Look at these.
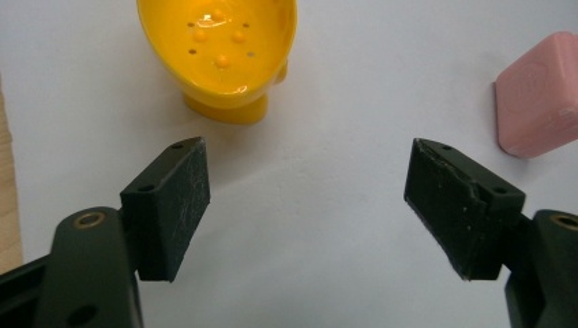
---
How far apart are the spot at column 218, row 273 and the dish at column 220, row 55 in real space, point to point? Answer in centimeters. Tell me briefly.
It's about 11 cm.
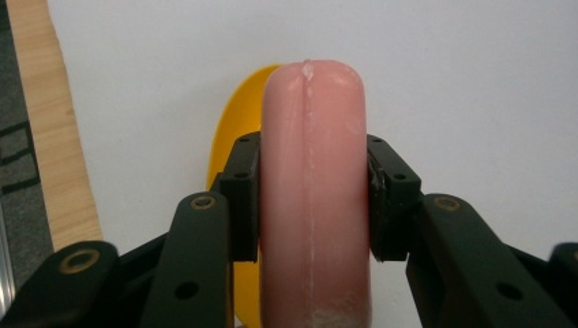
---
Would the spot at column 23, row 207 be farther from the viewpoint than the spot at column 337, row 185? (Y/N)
Y
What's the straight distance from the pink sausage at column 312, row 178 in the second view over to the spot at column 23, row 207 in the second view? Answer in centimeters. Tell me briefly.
Estimated: 79 cm.
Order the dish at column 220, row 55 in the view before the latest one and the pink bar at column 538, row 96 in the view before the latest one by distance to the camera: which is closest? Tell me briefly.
The dish is nearer.
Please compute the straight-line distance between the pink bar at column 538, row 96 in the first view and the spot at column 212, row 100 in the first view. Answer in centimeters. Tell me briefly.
Just about 20 cm.
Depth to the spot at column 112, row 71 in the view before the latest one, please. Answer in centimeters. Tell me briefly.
About 17 cm from the camera.
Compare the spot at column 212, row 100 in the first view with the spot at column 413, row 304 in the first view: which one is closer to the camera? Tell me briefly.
The spot at column 212, row 100 in the first view sits closer.
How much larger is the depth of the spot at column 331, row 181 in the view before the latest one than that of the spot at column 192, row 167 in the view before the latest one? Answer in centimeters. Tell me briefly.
8 cm farther.
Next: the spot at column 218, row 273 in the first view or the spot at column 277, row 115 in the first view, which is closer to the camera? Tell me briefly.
It's the spot at column 218, row 273 in the first view.
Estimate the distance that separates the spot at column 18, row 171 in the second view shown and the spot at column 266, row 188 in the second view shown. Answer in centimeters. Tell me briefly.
80 cm or so.
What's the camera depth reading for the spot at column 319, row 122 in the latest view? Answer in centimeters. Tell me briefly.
That's 7 cm.
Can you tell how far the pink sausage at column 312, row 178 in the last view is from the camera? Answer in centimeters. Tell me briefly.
The depth is 7 cm.
